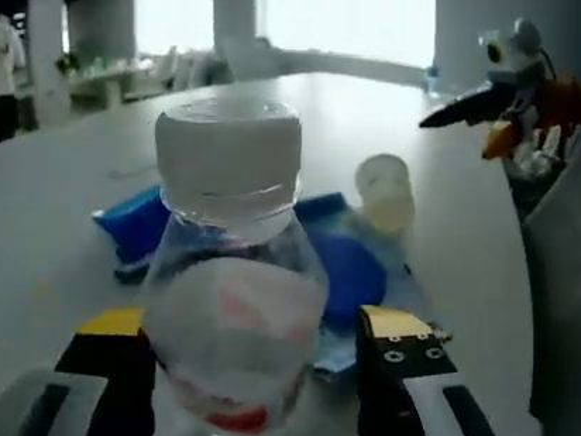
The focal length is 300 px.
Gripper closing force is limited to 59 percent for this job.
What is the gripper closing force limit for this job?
59 percent
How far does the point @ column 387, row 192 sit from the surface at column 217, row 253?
10.6 inches
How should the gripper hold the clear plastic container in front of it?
Gently, without crushing its sides
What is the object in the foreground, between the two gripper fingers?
A clear plastic bottle
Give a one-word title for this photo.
Tabletop
